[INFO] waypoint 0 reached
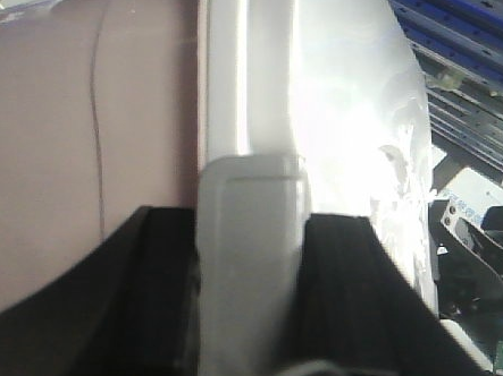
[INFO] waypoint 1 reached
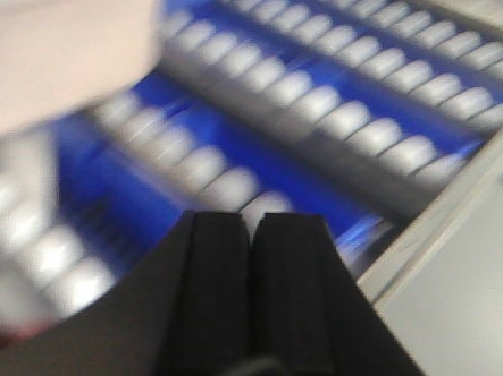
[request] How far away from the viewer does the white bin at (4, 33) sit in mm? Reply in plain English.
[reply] From the viewpoint of this photo, the white bin at (4, 33) is 360 millimetres away.
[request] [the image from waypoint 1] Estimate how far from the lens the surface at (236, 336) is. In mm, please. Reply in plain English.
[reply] The distance from the camera to the surface at (236, 336) comes out to 87 millimetres.
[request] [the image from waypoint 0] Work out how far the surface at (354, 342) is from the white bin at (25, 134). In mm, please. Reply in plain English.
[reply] Going straight from the surface at (354, 342) to the white bin at (25, 134) covers 107 millimetres.
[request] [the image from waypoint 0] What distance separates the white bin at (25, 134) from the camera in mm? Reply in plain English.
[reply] Seen from the camera, the white bin at (25, 134) lies at a depth of 148 millimetres.
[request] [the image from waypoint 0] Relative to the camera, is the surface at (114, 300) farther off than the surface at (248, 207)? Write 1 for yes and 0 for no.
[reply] 0
